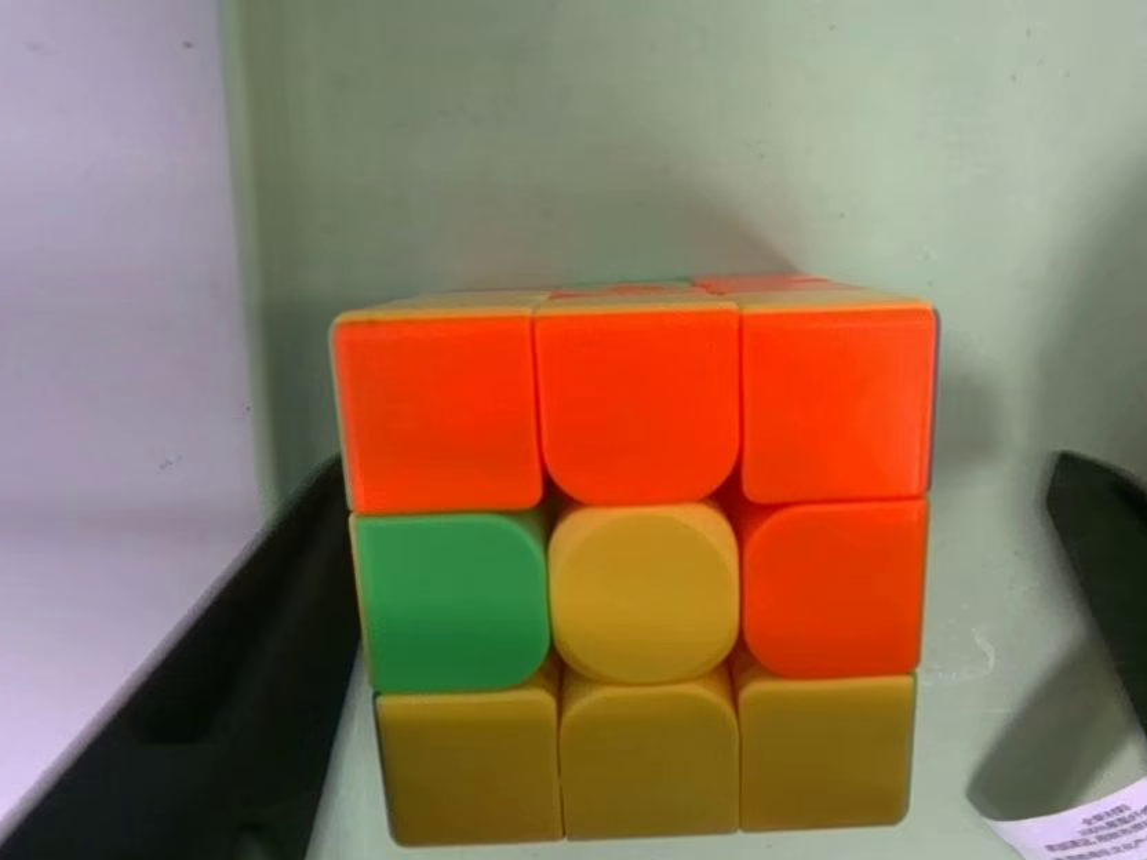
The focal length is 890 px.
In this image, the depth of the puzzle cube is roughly 87 millimeters.
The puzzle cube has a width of 19 millimeters.
